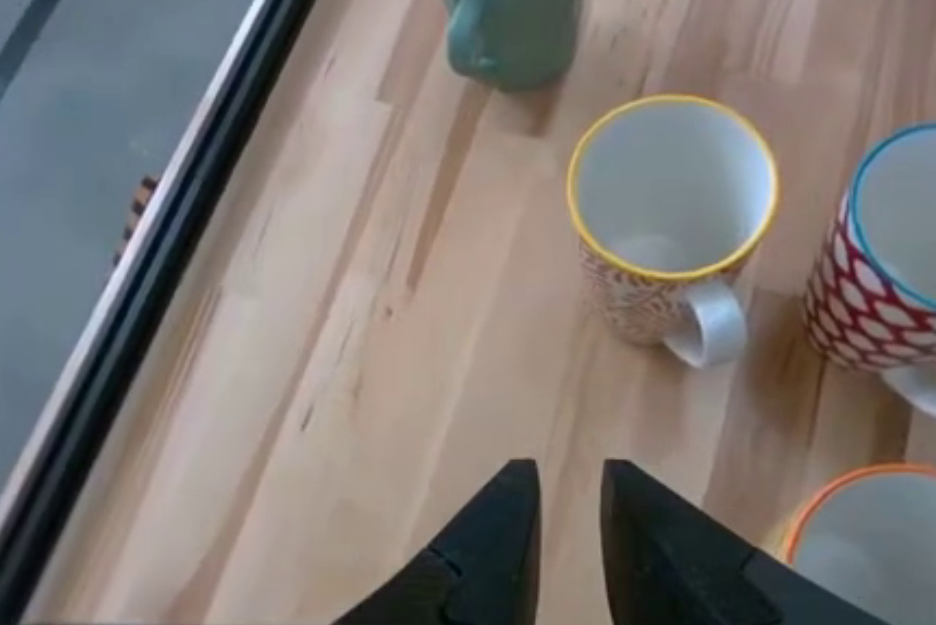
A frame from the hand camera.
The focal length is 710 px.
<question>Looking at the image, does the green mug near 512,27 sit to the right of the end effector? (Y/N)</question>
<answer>N</answer>
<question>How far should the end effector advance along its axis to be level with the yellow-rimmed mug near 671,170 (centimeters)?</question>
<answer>About 24.6 cm along the axis.</answer>
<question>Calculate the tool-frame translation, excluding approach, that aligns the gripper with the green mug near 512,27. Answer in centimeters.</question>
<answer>It's 1.2 cm to the left and 10.0 cm up.</answer>
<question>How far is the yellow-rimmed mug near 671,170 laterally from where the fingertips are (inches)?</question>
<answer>Just about 2.5 in to the right.</answer>
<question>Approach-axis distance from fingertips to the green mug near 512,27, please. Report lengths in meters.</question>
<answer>Approx. 0.318 m.</answer>
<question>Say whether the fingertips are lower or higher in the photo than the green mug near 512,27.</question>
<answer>The fingertips are lower in the photo.</answer>
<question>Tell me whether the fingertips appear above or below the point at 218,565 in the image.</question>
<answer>The fingertips appear above the point at 218,565 in the image.</answer>
